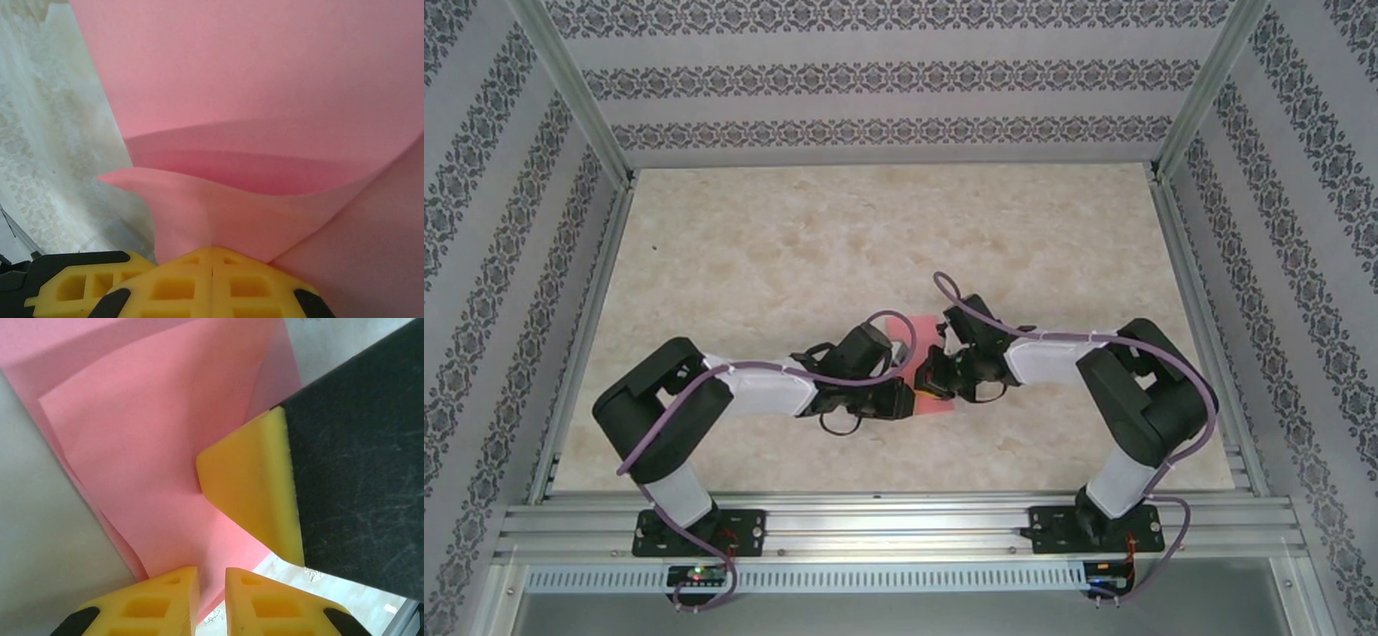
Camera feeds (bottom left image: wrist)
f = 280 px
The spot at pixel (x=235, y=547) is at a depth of 10 centimetres.
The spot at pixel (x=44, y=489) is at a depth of 7 centimetres.
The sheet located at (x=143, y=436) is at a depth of 8 centimetres.
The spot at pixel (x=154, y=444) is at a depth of 8 centimetres.
